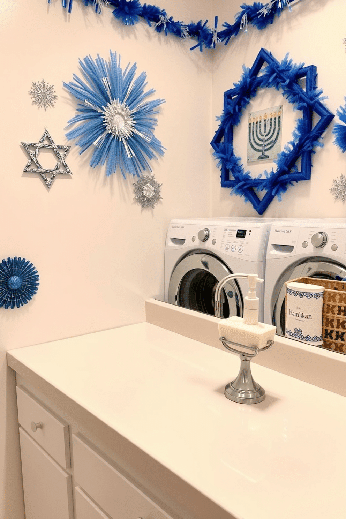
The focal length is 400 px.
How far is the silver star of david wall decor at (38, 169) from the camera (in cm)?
156.3
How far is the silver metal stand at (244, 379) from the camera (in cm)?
111.4
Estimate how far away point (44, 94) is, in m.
1.540
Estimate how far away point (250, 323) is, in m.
1.079
